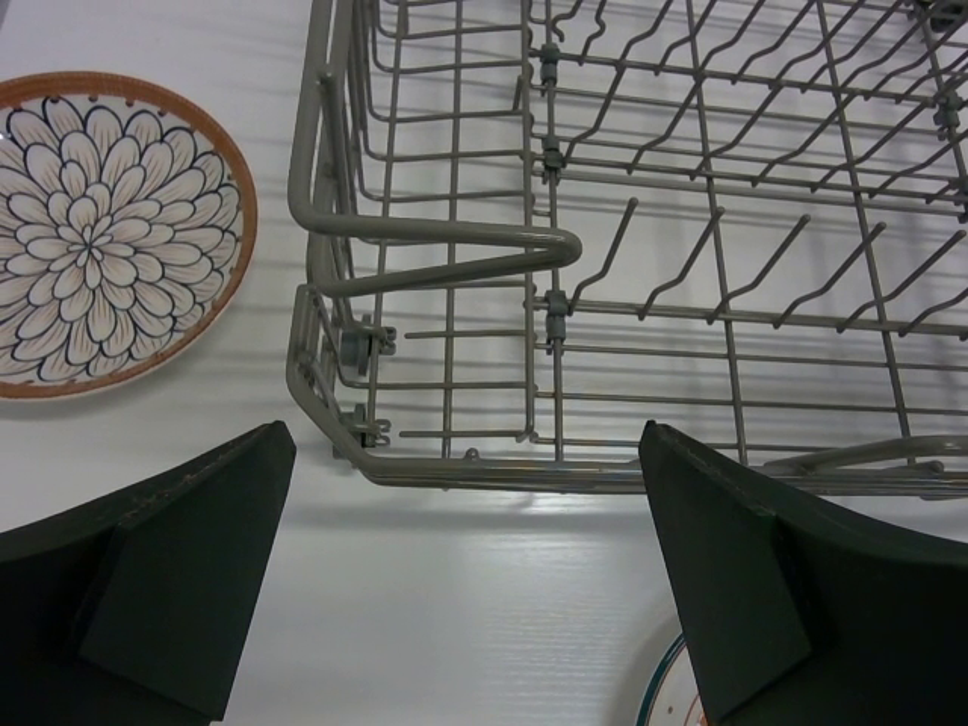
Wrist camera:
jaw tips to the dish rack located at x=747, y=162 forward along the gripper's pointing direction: 31 cm
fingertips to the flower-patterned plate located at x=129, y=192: 34 cm
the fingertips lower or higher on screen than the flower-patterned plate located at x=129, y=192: Lower
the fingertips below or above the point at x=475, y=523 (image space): Above
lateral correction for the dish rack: Right 20 cm
